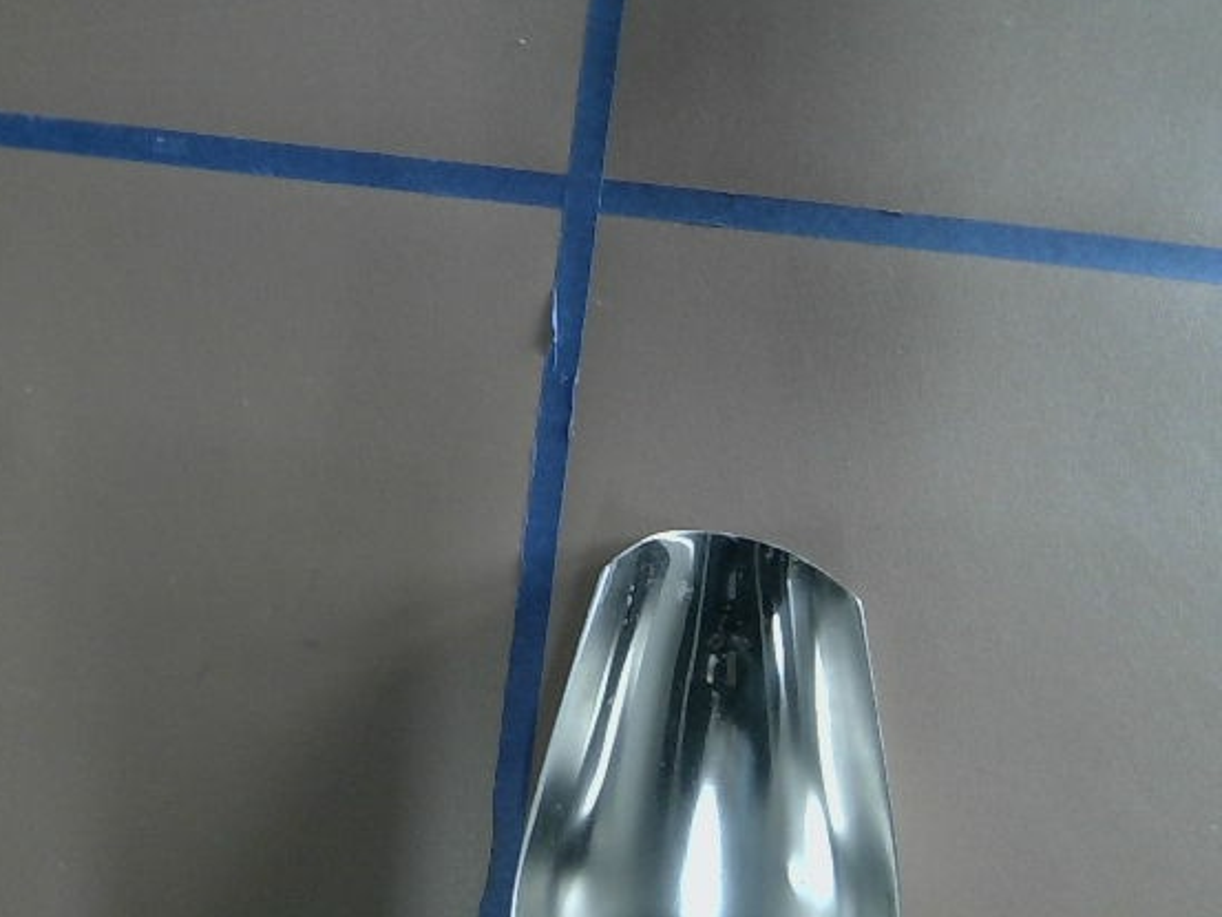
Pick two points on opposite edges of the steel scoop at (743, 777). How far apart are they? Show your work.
Actual size ≈ 9.5 cm
Endpoints: (540, 777), (887, 777)
Size in pixels = 887 - 540 = 347 px
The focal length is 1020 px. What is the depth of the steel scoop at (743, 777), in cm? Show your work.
Depth = focal length · actual size / size in pixels = 1020 · 9.5 / 347 = 27.9 cm
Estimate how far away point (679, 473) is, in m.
0.295
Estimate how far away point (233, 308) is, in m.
0.296
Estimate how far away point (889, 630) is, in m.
0.295
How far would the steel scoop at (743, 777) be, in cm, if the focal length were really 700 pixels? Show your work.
Depth = focal length · actual size / size in pixels = 700 · 9.5 / 347 = 19.2 cm
